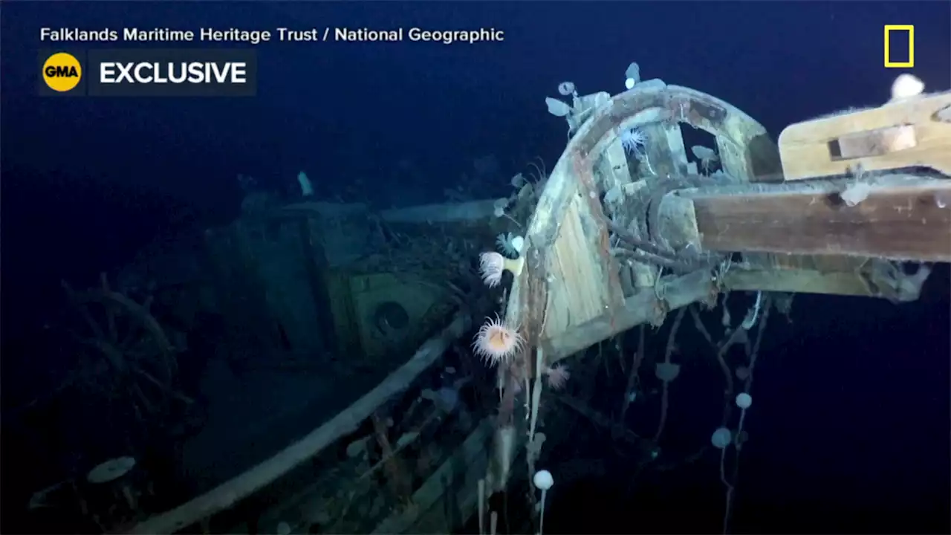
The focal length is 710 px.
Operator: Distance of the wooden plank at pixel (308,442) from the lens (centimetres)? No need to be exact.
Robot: Approx. 478 centimetres.
